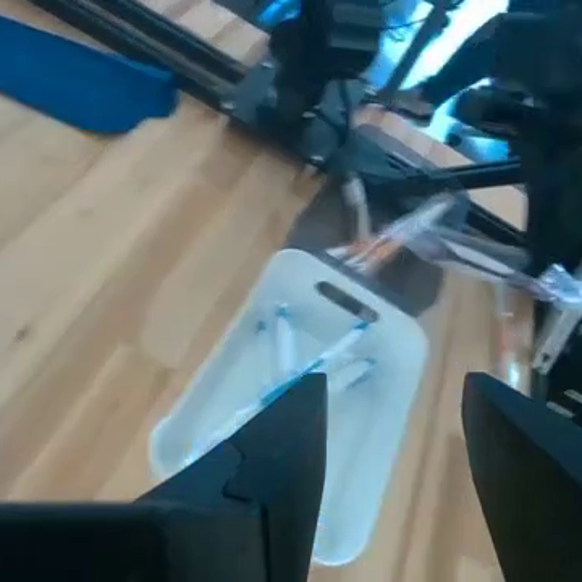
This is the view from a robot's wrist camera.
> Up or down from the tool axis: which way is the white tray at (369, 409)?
down
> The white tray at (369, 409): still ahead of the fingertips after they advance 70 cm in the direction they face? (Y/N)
N
